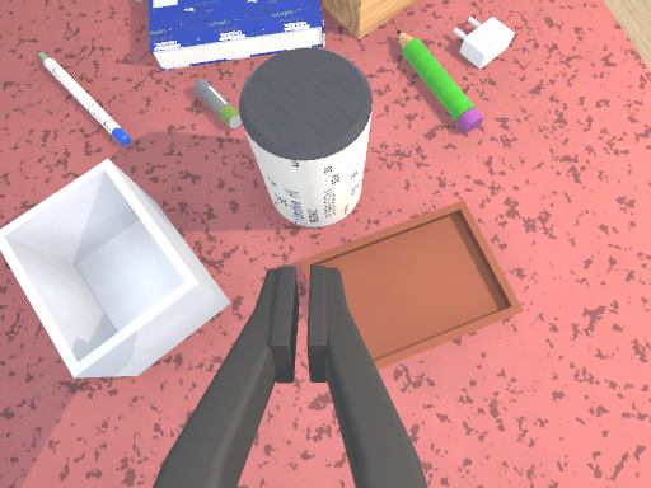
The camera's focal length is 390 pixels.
the marker at (440,83) camera distance	32.2 cm
the pen at (85,99) camera distance	33.6 cm
the plug at (485,41) camera distance	33.2 cm
the tray at (420,284) camera distance	28.4 cm
